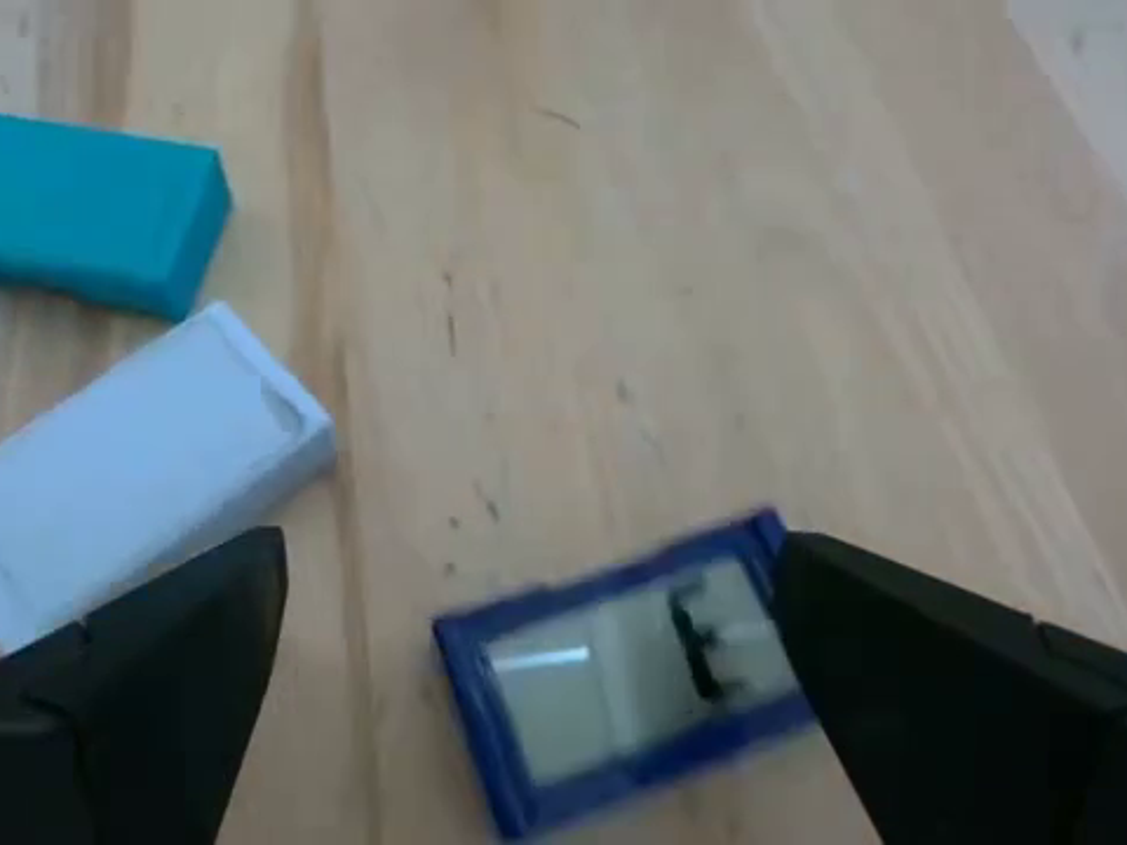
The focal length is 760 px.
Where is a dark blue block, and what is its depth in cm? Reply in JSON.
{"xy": [637, 670], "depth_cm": 11.7}
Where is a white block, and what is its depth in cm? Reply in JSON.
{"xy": [120, 505], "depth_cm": 12.1}
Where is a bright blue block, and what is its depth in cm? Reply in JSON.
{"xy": [50, 207], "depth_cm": 14.5}
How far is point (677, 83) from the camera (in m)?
0.186
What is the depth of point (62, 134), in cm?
15.2
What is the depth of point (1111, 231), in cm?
17.2
